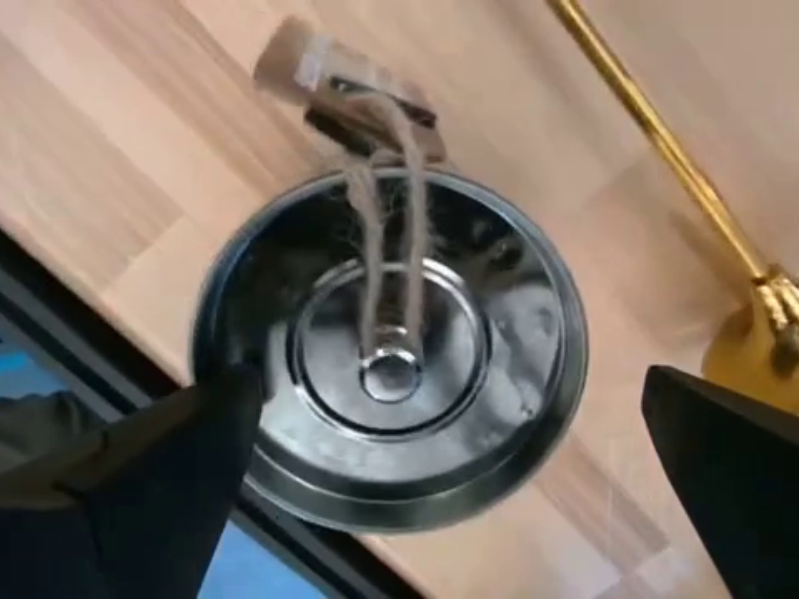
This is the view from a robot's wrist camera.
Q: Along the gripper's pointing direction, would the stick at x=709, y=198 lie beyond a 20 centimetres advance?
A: Nope.
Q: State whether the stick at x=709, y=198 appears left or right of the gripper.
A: Right.
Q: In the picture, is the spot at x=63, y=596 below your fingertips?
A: Yep.
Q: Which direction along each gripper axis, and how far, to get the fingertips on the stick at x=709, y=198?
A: Right by 8.3 centimetres, up by 2.6 centimetres and forward by 7.1 centimetres.
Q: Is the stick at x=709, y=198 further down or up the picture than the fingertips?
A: Up.
